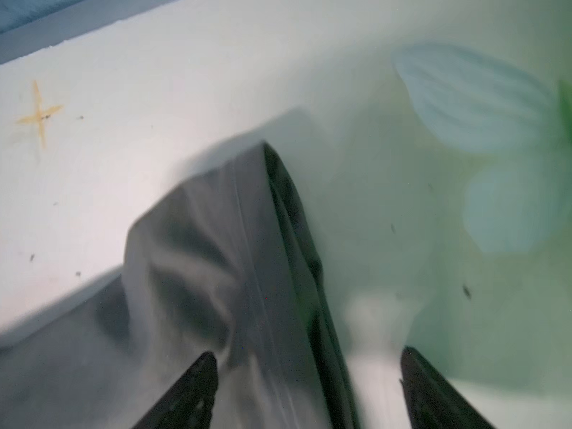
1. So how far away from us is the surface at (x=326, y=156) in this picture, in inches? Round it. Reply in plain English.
The distance from the camera to the surface at (x=326, y=156) is 4 inches.
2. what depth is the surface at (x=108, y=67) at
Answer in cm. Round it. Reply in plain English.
In this image, the depth of the surface at (x=108, y=67) is roughly 14 centimetres.
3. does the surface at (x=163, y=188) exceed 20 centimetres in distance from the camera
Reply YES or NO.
NO
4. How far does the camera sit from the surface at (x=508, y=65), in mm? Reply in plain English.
From the lens, the surface at (x=508, y=65) is about 85 millimetres away.
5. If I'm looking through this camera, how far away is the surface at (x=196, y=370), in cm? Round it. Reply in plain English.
The depth of the surface at (x=196, y=370) is 8 centimetres.
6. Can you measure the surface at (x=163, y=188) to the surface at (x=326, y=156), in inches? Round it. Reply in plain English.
The segment joining the surface at (x=163, y=188) and the surface at (x=326, y=156) has a length of 3 inches.
